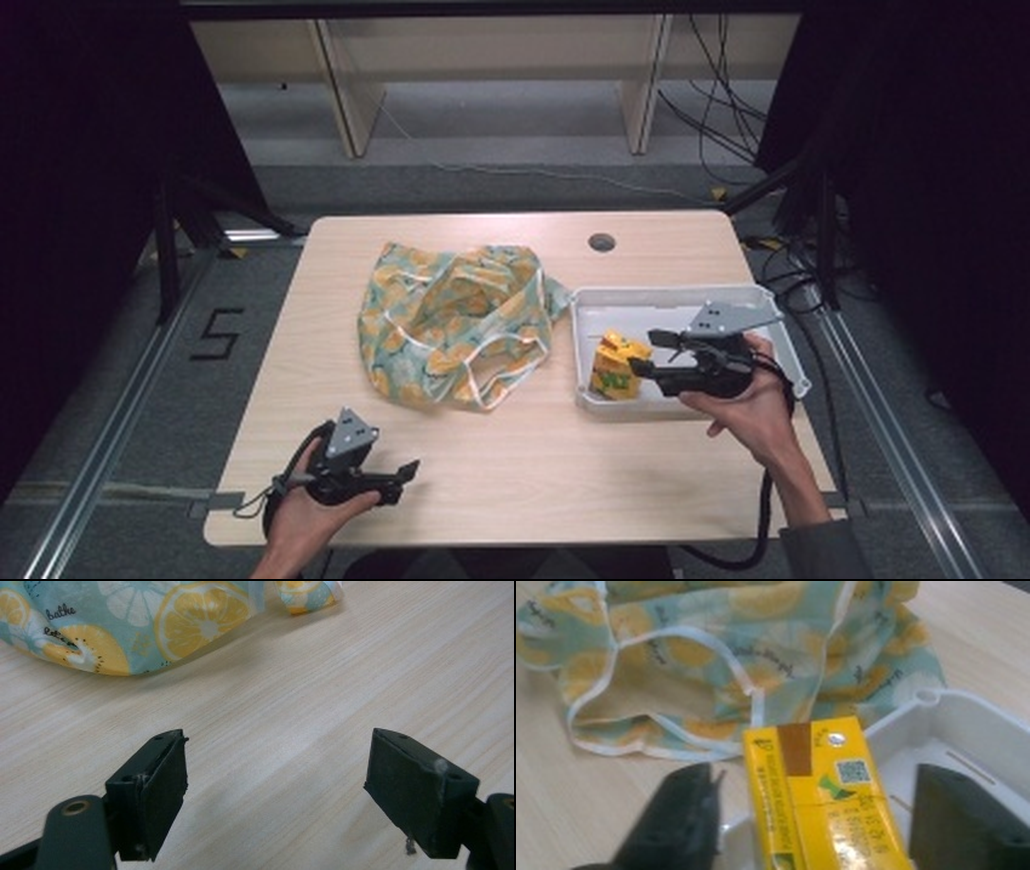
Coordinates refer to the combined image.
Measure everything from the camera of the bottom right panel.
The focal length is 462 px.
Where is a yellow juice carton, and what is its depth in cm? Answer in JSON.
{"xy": [820, 851], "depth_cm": 12.4}
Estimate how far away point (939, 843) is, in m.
0.09
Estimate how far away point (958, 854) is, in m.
0.08
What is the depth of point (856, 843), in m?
0.12
